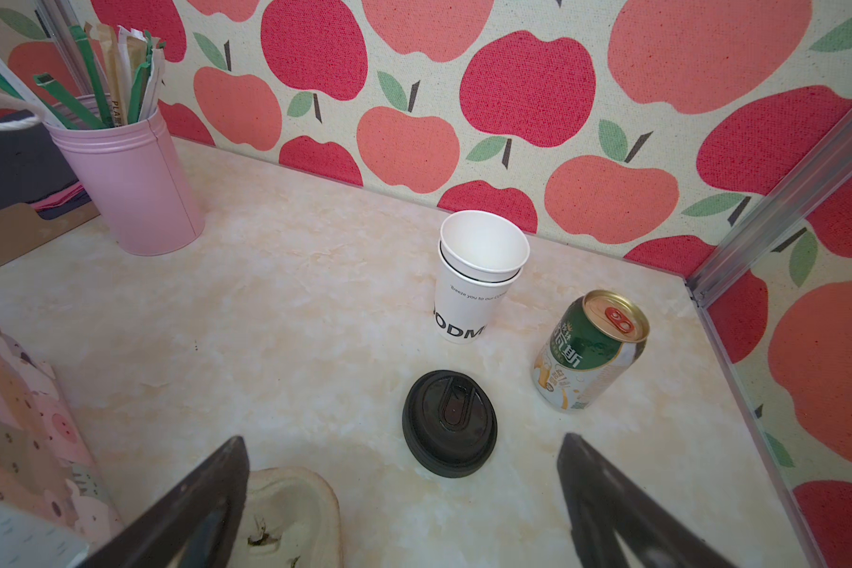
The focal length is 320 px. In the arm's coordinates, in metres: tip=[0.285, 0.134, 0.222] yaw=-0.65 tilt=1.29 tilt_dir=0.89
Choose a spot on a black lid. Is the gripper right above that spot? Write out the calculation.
Black lid: pixel (449, 415)
Where the gripper would land: (373, 563)
Offset right in the picture ≈ 0.063 m
Offset up in the picture ≈ 0.093 m
Picture right, in the arm's axes = (cos(yaw), sin(yaw)) = (cos(-0.65), sin(-0.65)) = (0.796, -0.605)
Picture up, in the arm's axes = (-sin(yaw), cos(yaw)) = (0.605, 0.796)
Move = offset right × picture right + offset up × picture up = 0.063 × (0.796, -0.605) + 0.093 × (0.605, 0.796) = (0.106, 0.036) m
Target = tip + move = (0.285, 0.134) + (0.106, 0.036) = (0.391, 0.170) m
Length of the move = √(0.106² + 0.036²) = 0.112 m
Lined up (within 0.02 m)? 0.112 ≥ 0.02, so no
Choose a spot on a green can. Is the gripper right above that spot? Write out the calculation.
Green can: pixel (598, 340)
Where the gripper would land: (373, 563)
Offset right in the picture ≈ 0.176 m
Offset up in the picture ≈ 0.122 m
Picture right, in the arm's axes = (cos(yaw), sin(yaw)) = (cos(-0.65), sin(-0.65)) = (0.796, -0.605)
Picture up, in the arm's axes = (-sin(yaw), cos(yaw)) = (0.605, 0.796)
Move = offset right × picture right + offset up × picture up = 0.176 × (0.796, -0.605) + 0.122 × (0.605, 0.796) = (0.214, -0.009) m
Target = tip + move = (0.285, 0.134) + (0.214, -0.009) = (0.499, 0.125) m
Length of the move = √(0.214² + (-0.009)²) = 0.214 m
Lined up (within 0.02 m)? 0.214 ≥ 0.02, so no
